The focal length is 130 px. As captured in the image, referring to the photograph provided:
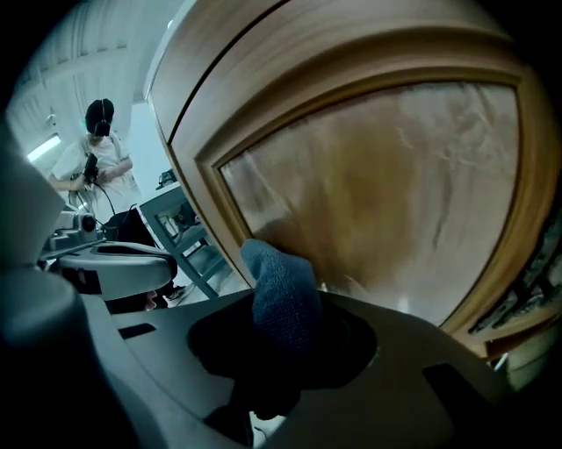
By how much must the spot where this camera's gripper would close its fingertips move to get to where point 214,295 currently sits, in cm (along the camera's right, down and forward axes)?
(-47.2, 45.5, 71.9)

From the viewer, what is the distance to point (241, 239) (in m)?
0.12

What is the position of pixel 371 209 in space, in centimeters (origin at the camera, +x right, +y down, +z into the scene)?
(4.1, -0.7, 5.3)

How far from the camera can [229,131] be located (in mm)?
63

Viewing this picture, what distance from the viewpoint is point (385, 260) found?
6.1 cm

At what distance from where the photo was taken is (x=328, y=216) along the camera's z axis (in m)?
0.07

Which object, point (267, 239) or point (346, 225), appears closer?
point (346, 225)

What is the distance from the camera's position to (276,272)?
0.07 meters

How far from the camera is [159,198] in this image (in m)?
0.57

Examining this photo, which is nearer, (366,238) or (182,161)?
(366,238)

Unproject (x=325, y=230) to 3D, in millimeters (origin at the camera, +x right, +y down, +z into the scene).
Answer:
(24, 3, 72)

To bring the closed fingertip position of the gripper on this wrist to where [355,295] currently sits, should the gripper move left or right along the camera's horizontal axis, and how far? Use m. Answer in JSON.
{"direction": "right", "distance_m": 0.063}

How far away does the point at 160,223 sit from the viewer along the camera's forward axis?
0.57 meters

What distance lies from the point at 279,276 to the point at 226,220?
0.229ft

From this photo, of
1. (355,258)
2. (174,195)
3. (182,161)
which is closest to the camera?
(355,258)

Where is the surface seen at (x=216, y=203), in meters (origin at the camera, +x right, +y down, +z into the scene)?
(-0.055, -0.017, 0.105)

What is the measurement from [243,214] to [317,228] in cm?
6.0

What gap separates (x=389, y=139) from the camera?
0.04m

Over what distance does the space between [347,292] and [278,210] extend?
0.266 feet

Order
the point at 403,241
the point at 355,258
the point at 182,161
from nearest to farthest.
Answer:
the point at 403,241, the point at 355,258, the point at 182,161

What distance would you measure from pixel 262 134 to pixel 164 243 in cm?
81.7

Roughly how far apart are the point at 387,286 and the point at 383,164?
7.4 cm

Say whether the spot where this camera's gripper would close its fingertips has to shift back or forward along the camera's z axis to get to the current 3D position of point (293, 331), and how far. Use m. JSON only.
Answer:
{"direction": "back", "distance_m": 0.054}

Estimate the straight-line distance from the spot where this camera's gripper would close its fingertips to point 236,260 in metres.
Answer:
0.06

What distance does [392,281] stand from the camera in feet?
0.21

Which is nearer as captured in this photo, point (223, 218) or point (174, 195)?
point (223, 218)

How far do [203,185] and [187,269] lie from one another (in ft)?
2.72
